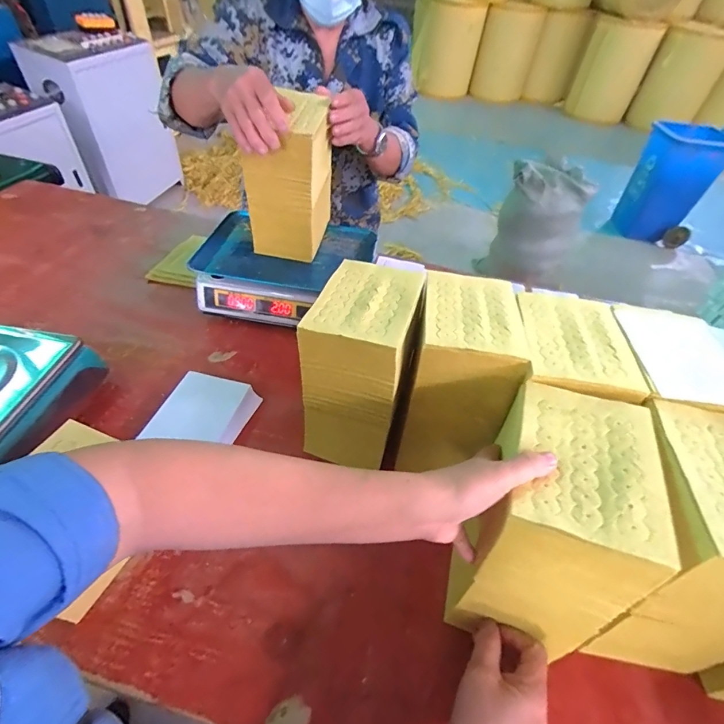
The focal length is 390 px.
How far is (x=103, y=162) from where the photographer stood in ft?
7.09

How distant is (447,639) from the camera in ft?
1.41

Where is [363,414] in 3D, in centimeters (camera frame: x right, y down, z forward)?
(0.2, 6.7, 49.4)

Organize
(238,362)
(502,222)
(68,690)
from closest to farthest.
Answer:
1. (68,690)
2. (238,362)
3. (502,222)

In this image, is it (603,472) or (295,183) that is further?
(295,183)

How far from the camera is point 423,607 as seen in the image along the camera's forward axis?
1.467 ft

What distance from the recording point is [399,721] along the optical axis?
1.253 ft

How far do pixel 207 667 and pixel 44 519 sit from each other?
0.985 ft

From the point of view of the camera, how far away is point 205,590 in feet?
1.47

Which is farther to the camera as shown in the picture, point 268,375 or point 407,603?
point 268,375

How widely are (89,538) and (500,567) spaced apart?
32.0 cm

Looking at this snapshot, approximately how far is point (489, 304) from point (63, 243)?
95.2cm

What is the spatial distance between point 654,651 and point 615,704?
0.07 meters

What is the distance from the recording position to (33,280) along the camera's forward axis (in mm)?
793

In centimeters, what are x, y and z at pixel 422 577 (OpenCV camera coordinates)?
(7.3, 25.9, 46.7)

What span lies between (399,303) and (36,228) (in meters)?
0.92

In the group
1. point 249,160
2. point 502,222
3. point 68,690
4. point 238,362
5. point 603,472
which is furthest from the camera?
point 502,222

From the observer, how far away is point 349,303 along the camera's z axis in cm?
47.1

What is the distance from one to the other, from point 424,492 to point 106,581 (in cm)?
39.9

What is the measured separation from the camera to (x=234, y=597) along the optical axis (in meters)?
0.45

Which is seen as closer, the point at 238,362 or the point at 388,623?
the point at 388,623

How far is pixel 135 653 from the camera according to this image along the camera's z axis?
40.5 cm

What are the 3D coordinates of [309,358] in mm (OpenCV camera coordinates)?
(-62, -4, 456)
